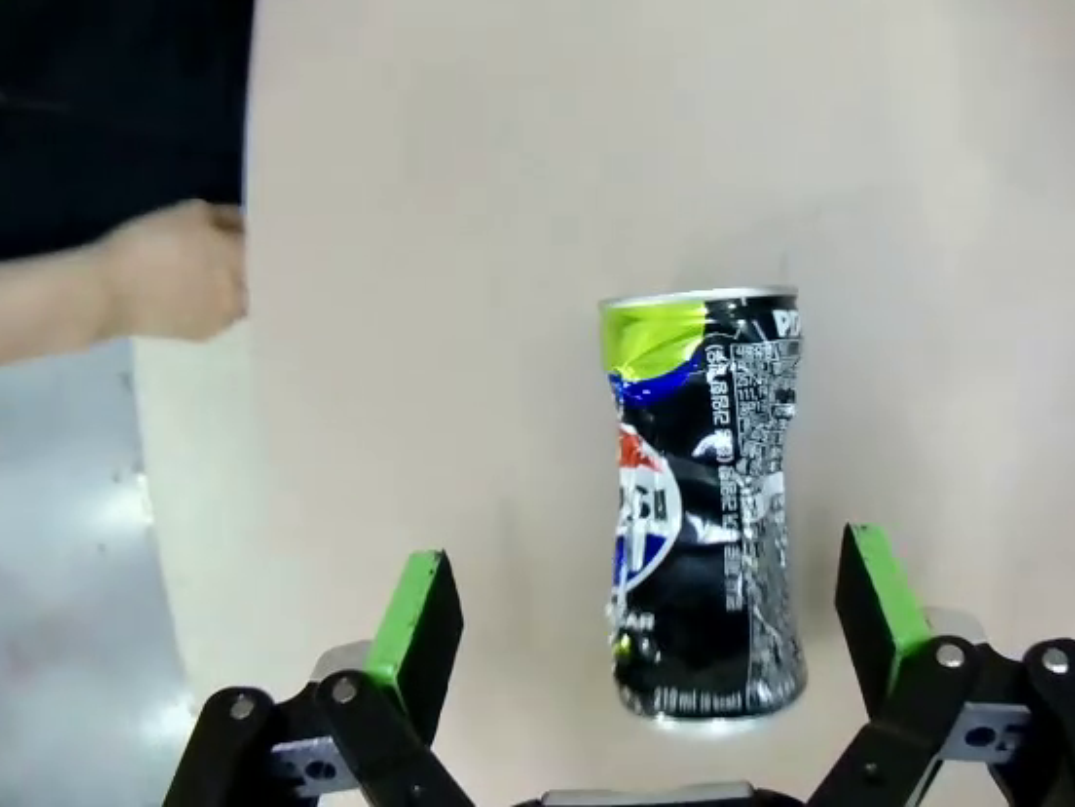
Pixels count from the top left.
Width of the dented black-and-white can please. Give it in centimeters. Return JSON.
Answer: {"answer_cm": 3.9}
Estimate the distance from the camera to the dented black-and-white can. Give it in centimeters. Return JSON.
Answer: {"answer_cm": 14.9}
